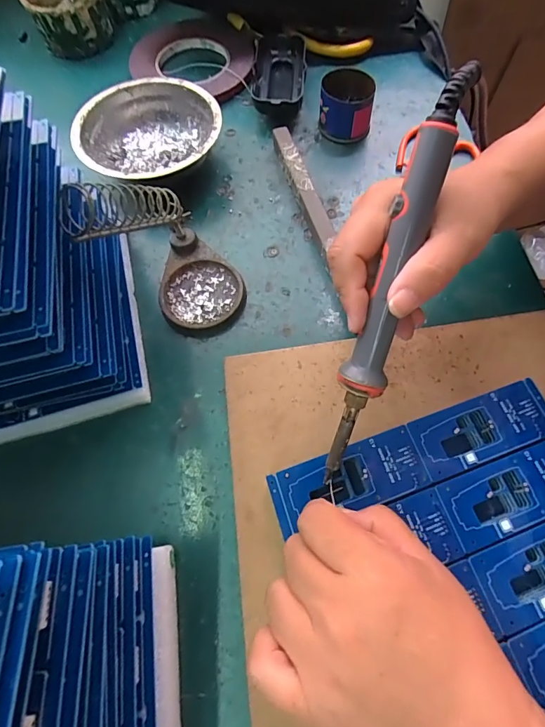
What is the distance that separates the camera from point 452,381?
28.4cm

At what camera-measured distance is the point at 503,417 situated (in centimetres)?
25.2

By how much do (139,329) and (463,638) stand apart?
275 millimetres

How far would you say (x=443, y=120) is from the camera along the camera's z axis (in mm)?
161

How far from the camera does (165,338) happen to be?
1.050 feet

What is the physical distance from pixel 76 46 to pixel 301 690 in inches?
23.44

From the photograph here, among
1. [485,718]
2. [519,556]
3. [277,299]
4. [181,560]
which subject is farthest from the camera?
[277,299]

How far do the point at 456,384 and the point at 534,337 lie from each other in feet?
0.256

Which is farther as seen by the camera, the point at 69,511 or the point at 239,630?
the point at 69,511

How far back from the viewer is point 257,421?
28.6 centimetres

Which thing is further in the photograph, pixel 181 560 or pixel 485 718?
pixel 181 560

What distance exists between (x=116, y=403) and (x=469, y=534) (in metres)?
0.246

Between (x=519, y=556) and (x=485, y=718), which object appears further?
(x=519, y=556)

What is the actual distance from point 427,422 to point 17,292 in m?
0.241

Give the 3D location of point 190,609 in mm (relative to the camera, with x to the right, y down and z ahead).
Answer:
(-47, 143, 253)

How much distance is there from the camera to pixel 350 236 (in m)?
0.191

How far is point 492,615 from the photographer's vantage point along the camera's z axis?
8.57 inches

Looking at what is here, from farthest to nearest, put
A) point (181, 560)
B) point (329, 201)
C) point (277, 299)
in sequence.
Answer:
point (329, 201)
point (277, 299)
point (181, 560)

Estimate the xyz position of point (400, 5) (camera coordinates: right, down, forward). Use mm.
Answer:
(139, -388, 384)

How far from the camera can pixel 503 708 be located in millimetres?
156

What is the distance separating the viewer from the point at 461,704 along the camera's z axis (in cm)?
15.8

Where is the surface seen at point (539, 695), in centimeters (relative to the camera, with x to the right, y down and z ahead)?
(13.7, 16.7, 20.2)

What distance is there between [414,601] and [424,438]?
10.7 centimetres
